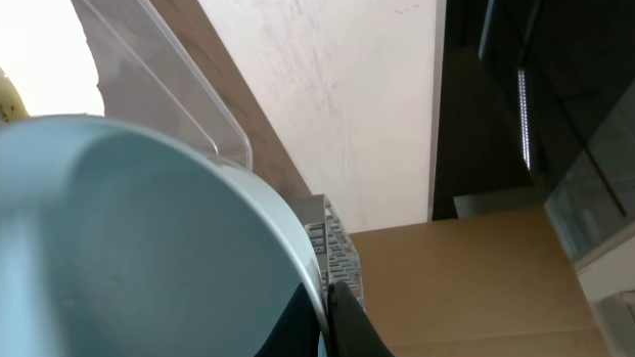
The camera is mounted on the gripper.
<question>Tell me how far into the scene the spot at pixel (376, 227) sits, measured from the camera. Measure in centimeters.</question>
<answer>125.0</answer>
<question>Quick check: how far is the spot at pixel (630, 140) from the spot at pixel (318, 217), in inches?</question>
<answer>89.1</answer>
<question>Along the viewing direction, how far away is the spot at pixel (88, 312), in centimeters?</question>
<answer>12.3</answer>
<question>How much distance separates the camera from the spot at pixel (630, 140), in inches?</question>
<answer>75.5</answer>
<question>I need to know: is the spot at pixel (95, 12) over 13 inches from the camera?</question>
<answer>No.</answer>
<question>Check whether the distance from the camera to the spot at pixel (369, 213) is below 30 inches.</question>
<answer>No.</answer>
